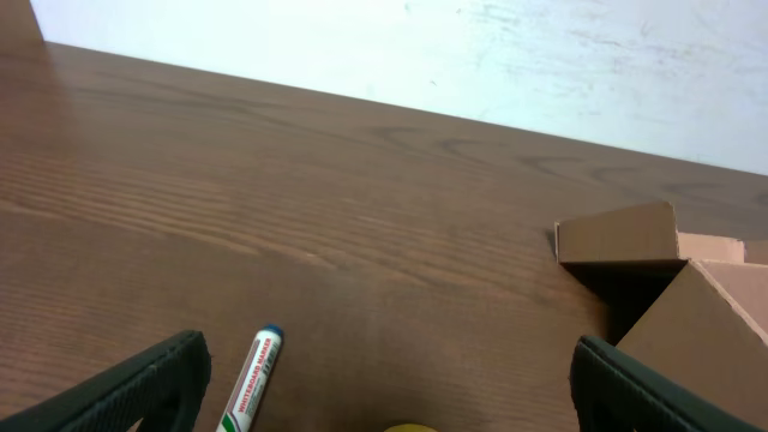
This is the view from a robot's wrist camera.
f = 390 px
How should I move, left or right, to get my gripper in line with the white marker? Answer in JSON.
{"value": "left"}

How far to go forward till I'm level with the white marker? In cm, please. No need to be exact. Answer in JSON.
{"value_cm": 9}

